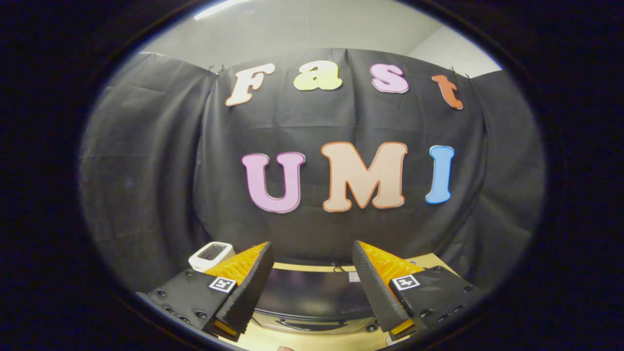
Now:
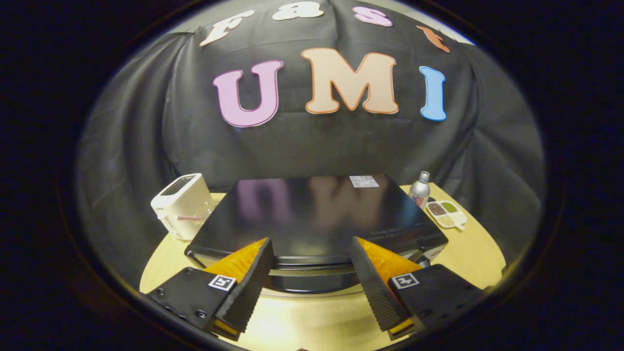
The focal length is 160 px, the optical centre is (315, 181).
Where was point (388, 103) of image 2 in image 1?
[395, 197]
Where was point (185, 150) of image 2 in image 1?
[215, 216]
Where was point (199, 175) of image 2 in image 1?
[230, 246]
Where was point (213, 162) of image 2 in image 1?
[240, 231]
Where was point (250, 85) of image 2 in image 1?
[276, 174]
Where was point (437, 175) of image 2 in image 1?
[438, 246]
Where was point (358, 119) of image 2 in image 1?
[367, 213]
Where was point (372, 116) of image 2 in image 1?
[380, 209]
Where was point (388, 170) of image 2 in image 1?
[392, 248]
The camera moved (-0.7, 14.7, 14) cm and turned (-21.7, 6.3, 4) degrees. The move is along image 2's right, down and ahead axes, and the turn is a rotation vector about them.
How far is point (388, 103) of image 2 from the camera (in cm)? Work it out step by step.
Same point in image 1: (395, 197)
Lens distortion: too large to triangulate
Estimated depth ≈ 48.7 cm
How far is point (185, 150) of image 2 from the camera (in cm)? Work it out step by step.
Same point in image 1: (215, 216)
Lens distortion: too large to triangulate
Estimated depth ≈ 55.8 cm
